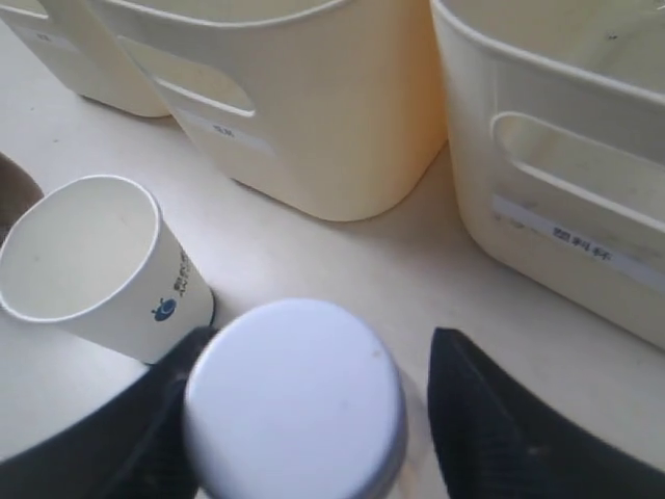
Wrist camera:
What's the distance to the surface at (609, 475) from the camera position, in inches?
2.5
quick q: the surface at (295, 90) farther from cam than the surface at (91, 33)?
No
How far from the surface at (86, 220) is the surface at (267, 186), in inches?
3.8
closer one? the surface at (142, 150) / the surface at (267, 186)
surface at (267, 186)
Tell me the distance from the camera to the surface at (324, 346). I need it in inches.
3.6
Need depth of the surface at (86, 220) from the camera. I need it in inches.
9.9
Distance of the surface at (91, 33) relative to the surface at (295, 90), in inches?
7.3
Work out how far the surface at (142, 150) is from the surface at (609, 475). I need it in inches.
14.2
